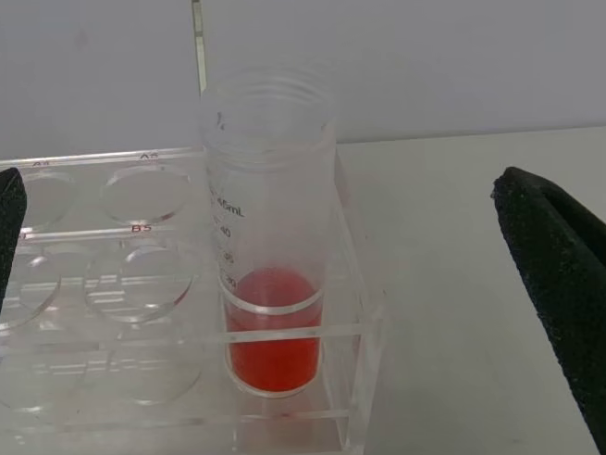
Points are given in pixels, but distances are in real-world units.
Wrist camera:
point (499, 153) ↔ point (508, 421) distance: 17.4 cm
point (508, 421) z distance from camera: 23.7 cm
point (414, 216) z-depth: 31.9 cm
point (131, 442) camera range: 21.9 cm
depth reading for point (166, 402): 23.0 cm
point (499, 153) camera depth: 36.3 cm
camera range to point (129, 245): 27.5 cm
